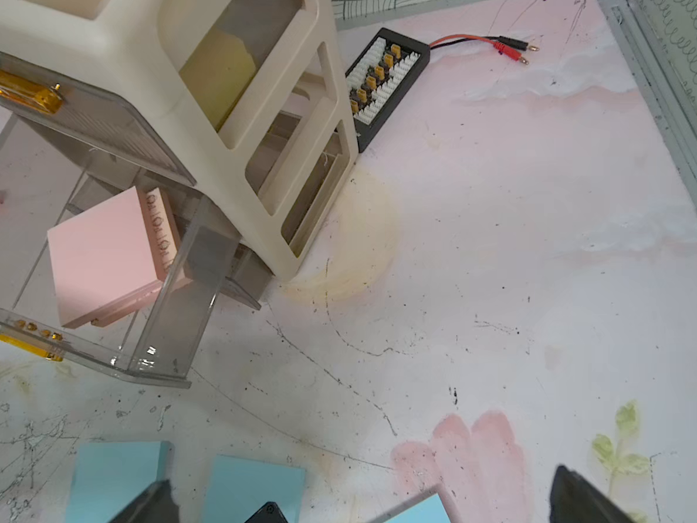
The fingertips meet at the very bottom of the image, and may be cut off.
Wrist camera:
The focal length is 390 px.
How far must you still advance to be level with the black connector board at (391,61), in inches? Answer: 17.2
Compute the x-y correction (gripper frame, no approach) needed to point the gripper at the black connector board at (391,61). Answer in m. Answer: 0.031 right and 0.091 up
